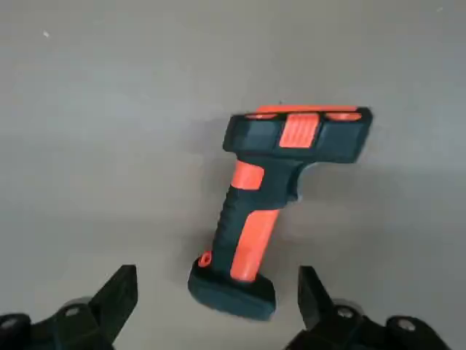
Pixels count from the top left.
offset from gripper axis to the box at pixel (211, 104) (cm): not in view
